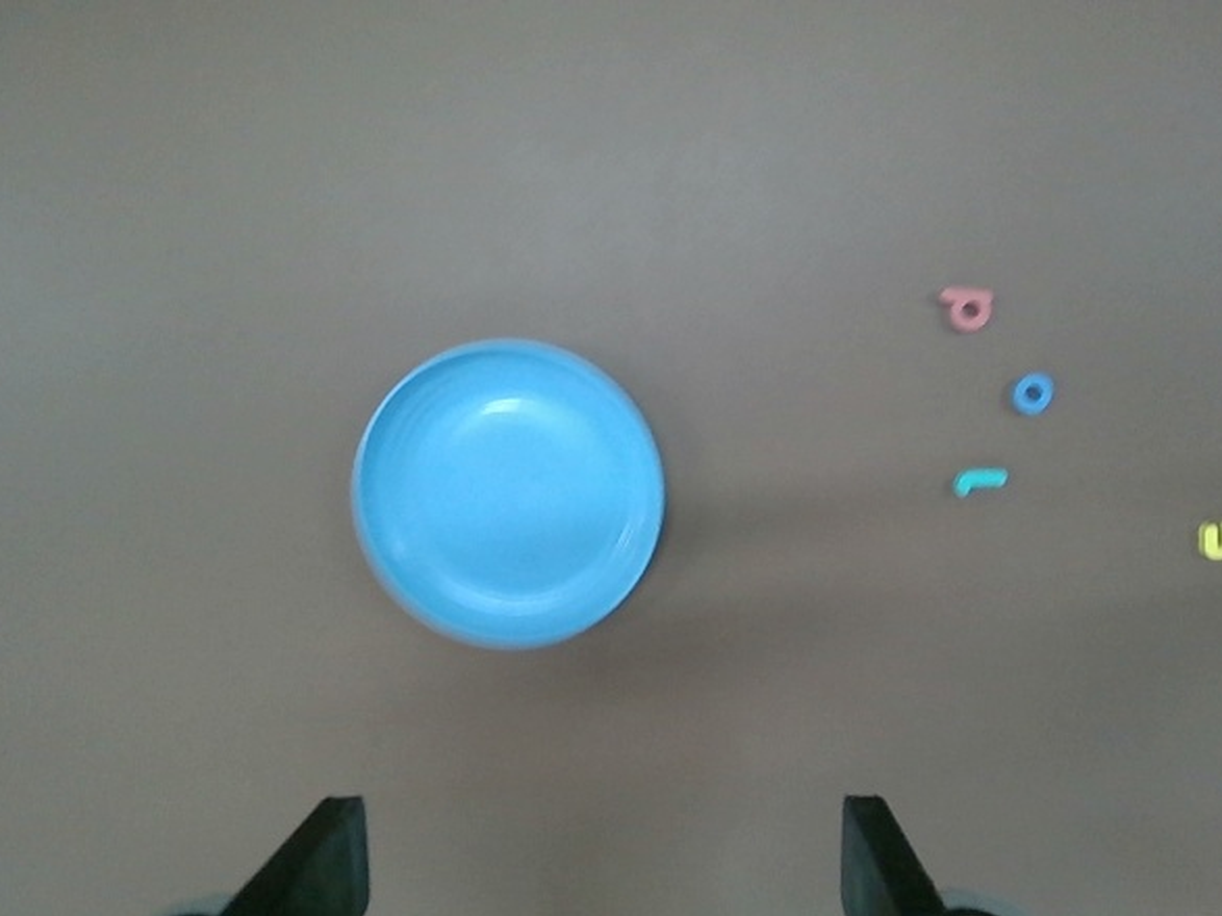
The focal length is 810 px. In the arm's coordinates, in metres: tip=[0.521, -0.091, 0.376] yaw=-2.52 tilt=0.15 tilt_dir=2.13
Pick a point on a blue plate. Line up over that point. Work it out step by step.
Blue plate: at (506, 494)
Going straight down, the gripper lands at: (646, 473)
Gap right in the image ≈ -0.093 m
Gap up in the image ≈ -0.015 m
Image right, in the arm's axes = (cos(yaw), sin(yaw)) = (cos(-2.52), sin(-2.52)) = (-0.813, -0.582)
Image up, in the arm's axes = (-sin(yaw), cos(yaw)) = (0.582, -0.813)
Move = gap right × image right + gap up × image up = -0.093 × (-0.813, -0.582) + (-0.015) × (0.582, -0.813) = (0.067, 0.066) m
Goal = tip + move = (0.521, -0.091) + (0.067, 0.066) = (0.588, -0.025) m
Distance to move = √(0.067² + 0.066²) = 0.094 m
Lined up before moving (within 0.02 m)? 0.094 ≥ 0.02, so no
